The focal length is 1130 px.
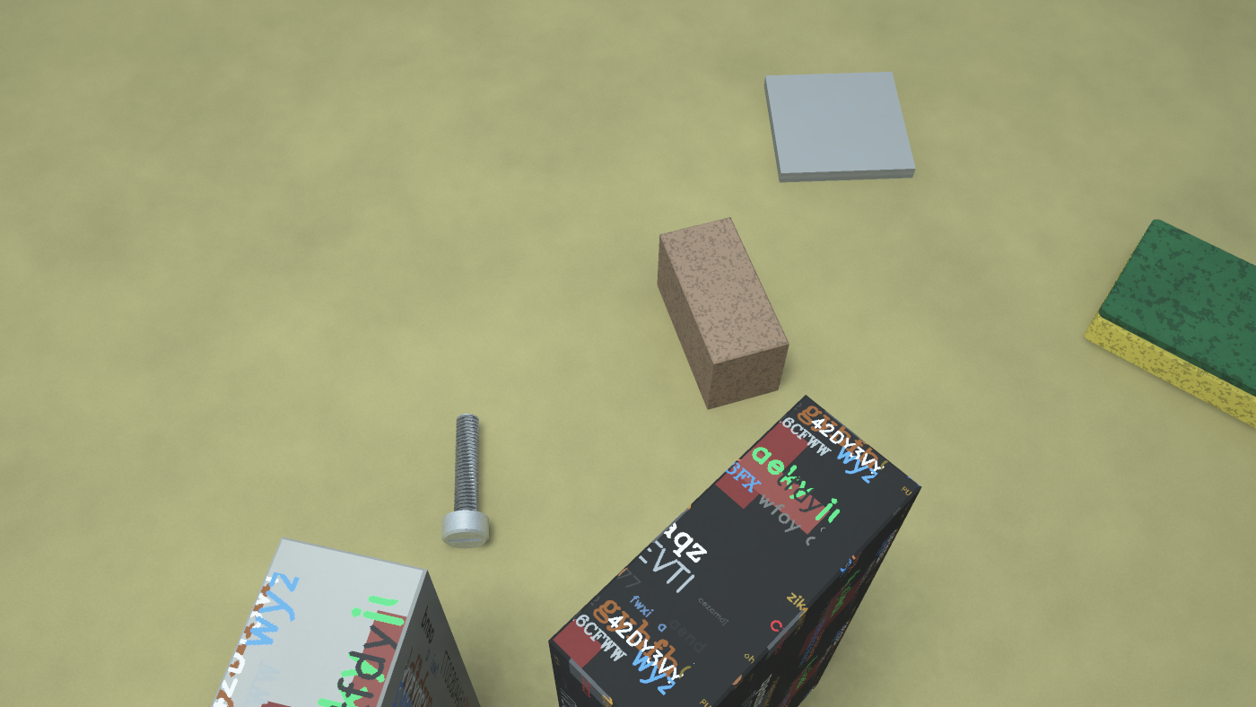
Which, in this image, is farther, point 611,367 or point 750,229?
point 750,229

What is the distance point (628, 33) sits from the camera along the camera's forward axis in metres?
0.63

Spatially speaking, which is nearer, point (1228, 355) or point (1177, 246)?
point (1228, 355)

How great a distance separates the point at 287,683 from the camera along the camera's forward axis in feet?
0.88

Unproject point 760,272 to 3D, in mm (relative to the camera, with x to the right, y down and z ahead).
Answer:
(63, -39, 543)

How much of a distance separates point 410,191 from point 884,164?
0.24m

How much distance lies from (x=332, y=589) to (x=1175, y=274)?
16.04 inches

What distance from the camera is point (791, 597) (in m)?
0.27

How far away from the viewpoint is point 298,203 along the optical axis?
56.3 centimetres

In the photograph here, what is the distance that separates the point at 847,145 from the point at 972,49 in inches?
4.33

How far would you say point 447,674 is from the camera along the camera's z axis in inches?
12.97

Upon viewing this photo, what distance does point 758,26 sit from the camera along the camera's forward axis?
63.3cm

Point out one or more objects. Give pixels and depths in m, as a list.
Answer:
- box (720, 313): 0.482 m
- tile (838, 127): 0.583 m

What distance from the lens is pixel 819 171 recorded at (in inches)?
22.34

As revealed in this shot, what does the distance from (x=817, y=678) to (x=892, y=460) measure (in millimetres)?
111

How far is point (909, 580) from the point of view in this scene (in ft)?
1.51

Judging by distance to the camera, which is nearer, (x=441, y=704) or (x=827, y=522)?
(x=827, y=522)

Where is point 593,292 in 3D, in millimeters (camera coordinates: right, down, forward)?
(-16, -29, 536)
